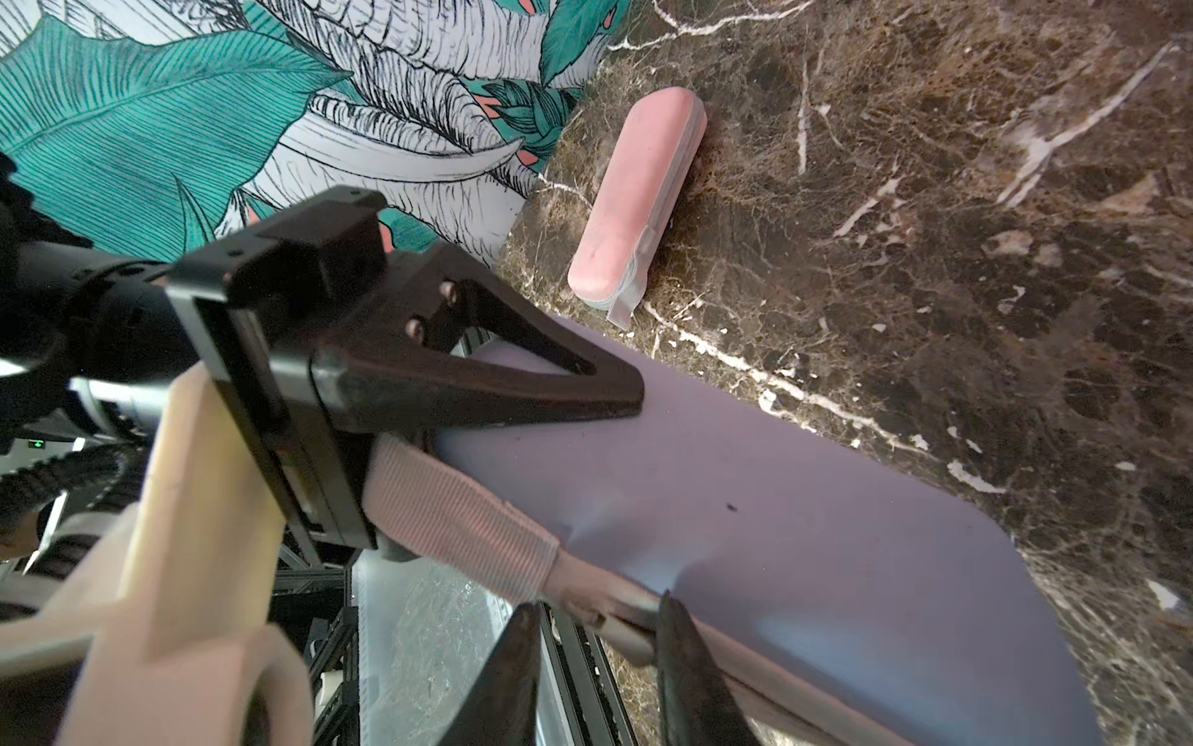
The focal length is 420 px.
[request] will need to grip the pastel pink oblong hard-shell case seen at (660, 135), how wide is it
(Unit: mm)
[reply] approximately 67 mm
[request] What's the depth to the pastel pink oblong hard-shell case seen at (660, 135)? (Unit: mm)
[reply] approximately 335 mm
